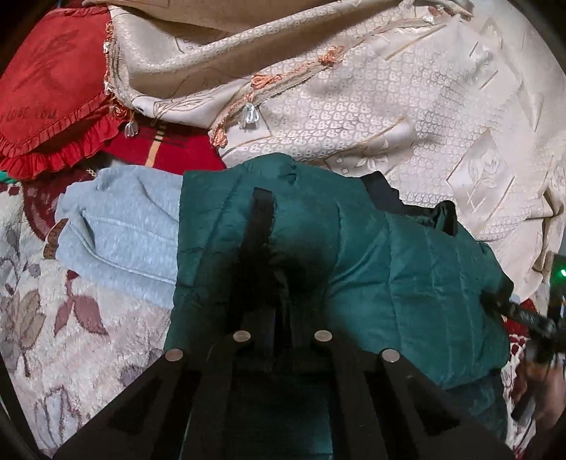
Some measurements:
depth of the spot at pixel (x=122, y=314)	0.145 m
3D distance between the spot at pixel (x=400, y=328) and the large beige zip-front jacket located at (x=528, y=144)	not in frame
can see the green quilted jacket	yes
